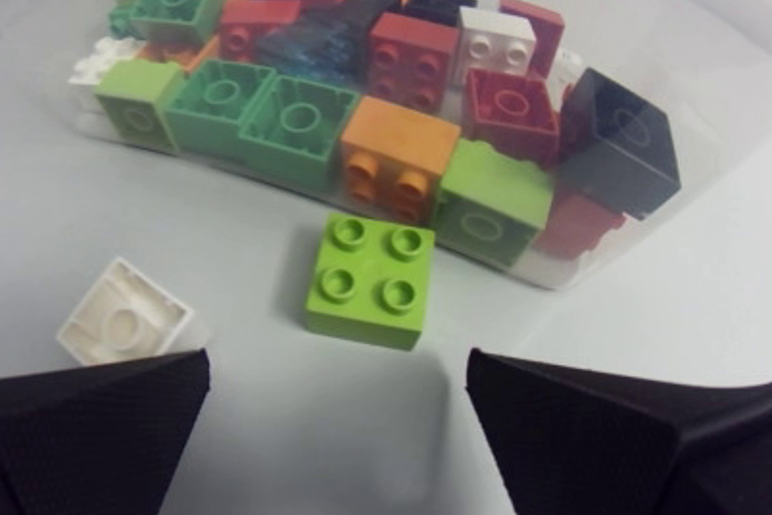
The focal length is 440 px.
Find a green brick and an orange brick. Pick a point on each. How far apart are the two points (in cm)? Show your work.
Green brick: pixel (496, 191), depth ≈ 10.8 cm
Orange brick: pixel (396, 139), depth ≈ 10.7 cm
Difference across the image ≈ 2.9 cm
Depth difference = 10.8 − 10.7 = 0.1 cm
Total distance = √(difference across the image² + depth difference²) = √(2.9² + 0.1²) = 2.9 cm
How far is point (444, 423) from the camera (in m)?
0.116
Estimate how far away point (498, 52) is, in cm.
7.2
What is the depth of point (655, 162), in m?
0.076
